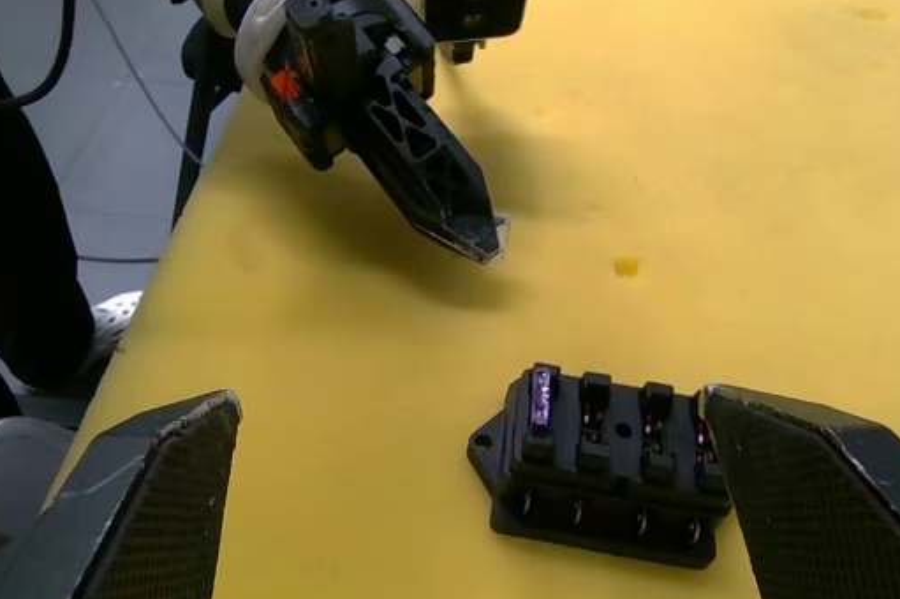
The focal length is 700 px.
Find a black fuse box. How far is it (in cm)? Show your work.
Location: (594, 464)
Endpoints: (586, 549), (616, 384)
Size in the image = √((616 - 586)² + (549 - 384)²) = 168 px
True size ≈ 4.7 cm
Depth = focal length · true size / size in the image = 700 · 4.7 / 168 = 19.6 cm
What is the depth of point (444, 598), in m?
0.188
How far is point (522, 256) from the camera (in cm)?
27.1
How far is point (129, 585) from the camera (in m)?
0.064
